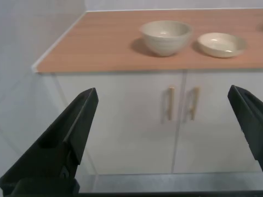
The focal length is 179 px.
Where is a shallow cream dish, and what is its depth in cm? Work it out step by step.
Pixel: (221, 44)
Opposite edges: (197, 43), (244, 47)
Span in the image = sqrt((244 - 197)^2 + (47 - 43)^2) = 47 px
True span: about 14.6 cm
Depth = focal length * true span / span in the image = 179 * 14.6 / 47 = 55.6 cm
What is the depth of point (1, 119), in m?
0.377
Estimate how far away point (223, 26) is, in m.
0.715
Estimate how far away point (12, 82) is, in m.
0.406
